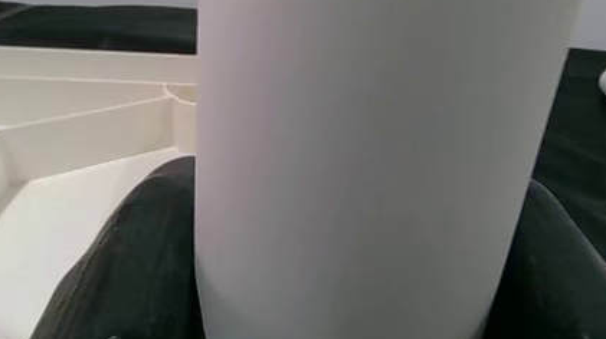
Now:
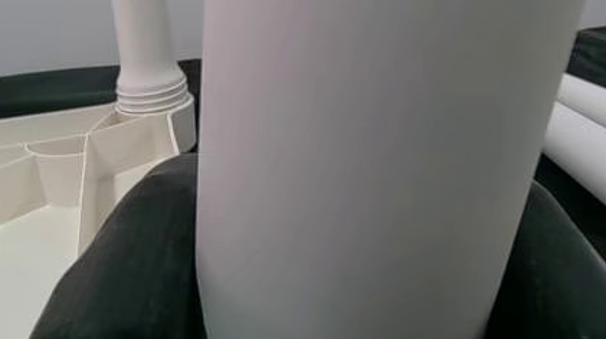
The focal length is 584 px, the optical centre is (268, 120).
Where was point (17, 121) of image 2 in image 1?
[160, 59]
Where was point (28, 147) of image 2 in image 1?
[167, 87]
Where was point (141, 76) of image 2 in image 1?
hidden
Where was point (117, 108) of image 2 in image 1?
hidden
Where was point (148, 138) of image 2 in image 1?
hidden
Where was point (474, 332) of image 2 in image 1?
on the gripper
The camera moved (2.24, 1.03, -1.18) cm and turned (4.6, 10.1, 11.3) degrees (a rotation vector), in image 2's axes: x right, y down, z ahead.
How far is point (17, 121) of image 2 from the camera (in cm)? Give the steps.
Match in image 1: (160, 59)
Lens distortion: small
Without the rotation = (160, 59) rotated by (-4.6, -10.1, -11.3) degrees = (44, 138)
Disparity in x = 44 - 17 = 27 px
Pixels from centre = 44 - 268 = -224 px
Depth = (focal length * move right - pixels from centre * move ahead) / disparity = (584 * 2.24 - (-224) * (-1.18)) / 27 = (1308.16 - 264.32) / 27 = 1043.84 / 27 = 38.7 cm
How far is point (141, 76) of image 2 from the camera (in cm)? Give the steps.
Match in image 1: hidden, so can't triangulate
Depth ~ 40.7 cm
